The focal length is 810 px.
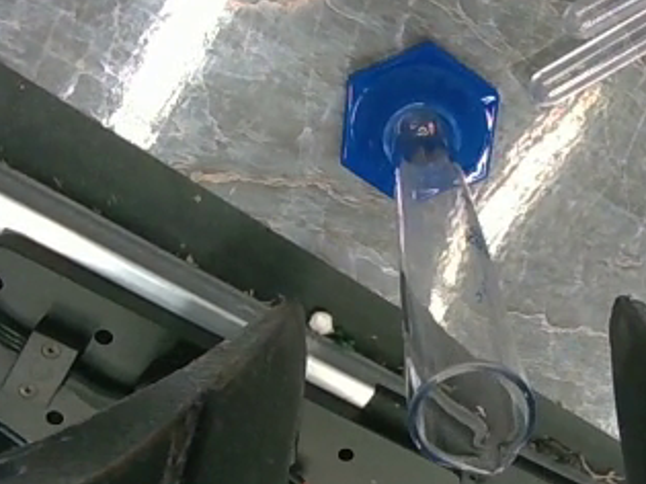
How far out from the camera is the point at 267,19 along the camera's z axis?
0.865 ft

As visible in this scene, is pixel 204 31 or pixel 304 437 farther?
pixel 304 437

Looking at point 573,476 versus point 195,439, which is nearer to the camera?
point 195,439

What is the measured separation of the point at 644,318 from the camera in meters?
0.122

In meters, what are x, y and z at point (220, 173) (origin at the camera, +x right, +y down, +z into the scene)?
(-0.034, -0.024, 0.285)

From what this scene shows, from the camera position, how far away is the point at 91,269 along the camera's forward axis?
30.2 cm

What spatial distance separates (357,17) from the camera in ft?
0.857

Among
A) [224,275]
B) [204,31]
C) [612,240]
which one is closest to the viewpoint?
[204,31]

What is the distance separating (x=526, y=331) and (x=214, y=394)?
0.729 feet

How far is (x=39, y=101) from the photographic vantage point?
0.933 feet

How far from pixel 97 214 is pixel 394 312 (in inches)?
4.44

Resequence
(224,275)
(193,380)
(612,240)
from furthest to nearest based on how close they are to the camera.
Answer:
(224,275) → (612,240) → (193,380)

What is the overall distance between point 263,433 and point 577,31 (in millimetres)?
189

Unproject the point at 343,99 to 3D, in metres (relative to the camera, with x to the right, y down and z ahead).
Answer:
(0.007, -0.048, 0.272)

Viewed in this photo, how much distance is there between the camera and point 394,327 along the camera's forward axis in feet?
1.027

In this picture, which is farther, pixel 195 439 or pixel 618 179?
pixel 618 179

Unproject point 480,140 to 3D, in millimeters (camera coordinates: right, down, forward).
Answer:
(54, -35, 269)

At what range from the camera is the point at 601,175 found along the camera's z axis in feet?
0.909

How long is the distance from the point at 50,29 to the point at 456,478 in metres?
0.221

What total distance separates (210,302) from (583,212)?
0.141m

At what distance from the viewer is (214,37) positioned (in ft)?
0.877

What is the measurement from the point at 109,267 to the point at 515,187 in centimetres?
14.6

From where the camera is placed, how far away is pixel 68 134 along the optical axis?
289mm
